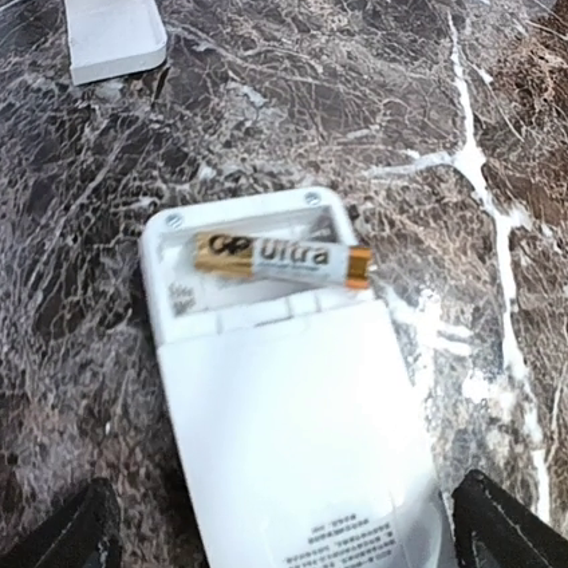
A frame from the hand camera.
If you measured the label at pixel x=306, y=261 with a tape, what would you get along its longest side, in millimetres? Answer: 22 millimetres
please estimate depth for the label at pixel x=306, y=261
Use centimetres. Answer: 10.5 centimetres
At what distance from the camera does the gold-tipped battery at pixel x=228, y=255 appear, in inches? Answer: 4.2 inches
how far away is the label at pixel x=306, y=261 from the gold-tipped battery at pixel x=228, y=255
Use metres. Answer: 0.018 metres
